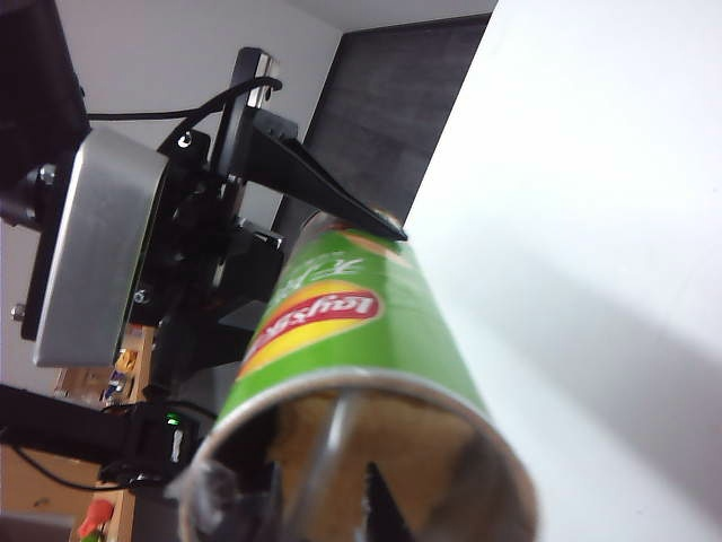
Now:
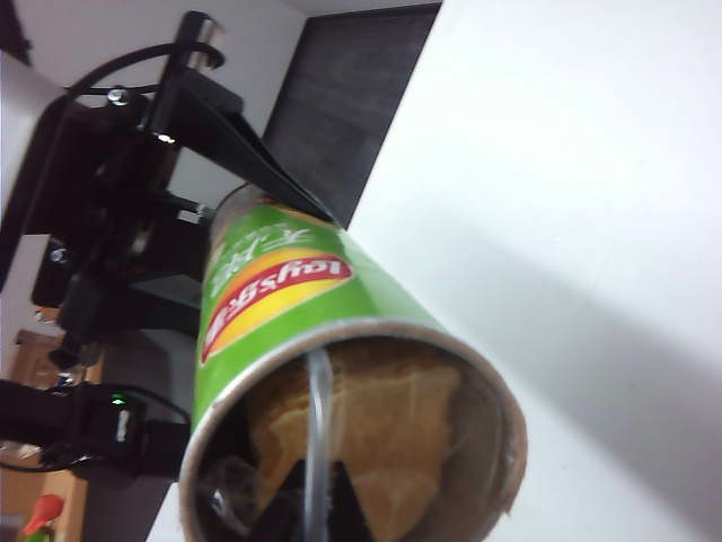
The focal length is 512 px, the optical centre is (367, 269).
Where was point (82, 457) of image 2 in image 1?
[138, 477]
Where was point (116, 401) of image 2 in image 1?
[171, 421]
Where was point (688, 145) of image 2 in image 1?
out of view
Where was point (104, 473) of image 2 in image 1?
[158, 492]
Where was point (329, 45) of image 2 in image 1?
[366, 60]
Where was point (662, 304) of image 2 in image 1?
out of view
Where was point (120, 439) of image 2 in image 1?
[174, 460]
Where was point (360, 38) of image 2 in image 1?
[396, 52]
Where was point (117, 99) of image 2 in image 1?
[183, 142]
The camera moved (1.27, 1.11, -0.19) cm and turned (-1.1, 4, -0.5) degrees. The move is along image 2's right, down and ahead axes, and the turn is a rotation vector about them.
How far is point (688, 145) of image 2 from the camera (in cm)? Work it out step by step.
Same point in image 1: out of view, so can't triangulate
Depth ≈ 27.9 cm
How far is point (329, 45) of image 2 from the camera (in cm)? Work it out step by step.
Same point in image 1: (366, 60)
Lens distortion: small
With the camera's turn undone = (366, 60) rotated by (1.1, -4, 0.5) degrees = (332, 48)
Parallax in x = 332 - 329 = 3 px, too small to triangulate
Depth ≈ 295.5 cm
